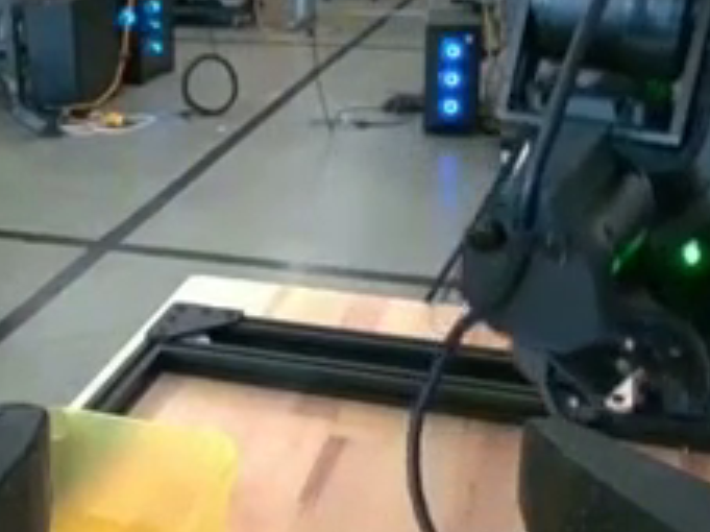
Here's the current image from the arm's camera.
From this vantage point, how far off is the spot at 351,458?
Answer:
The spot at 351,458 sits about 65.5cm away.
From where this photo was taken, how far away is the spot at 129,455?
Answer:
About 57.0cm.
Could you estimate how far the spot at 51,370 is from the camera?
Answer:
Approximately 244.6cm.
Who's farther from the camera here, the spot at 236,402 or the spot at 245,76?
Answer:
The spot at 245,76 lies farther out.
Can you tell how far the spot at 658,226 is from the camera?
Answer:
Somewhere near 44.5cm.
What depth would a depth sensor at the camera report for the spot at 683,145?
Answer:
41.0cm, roughly.
How long would a straight line from the spot at 236,402 to the spot at 683,145 be?
Answer:
Estimated: 39.5cm.
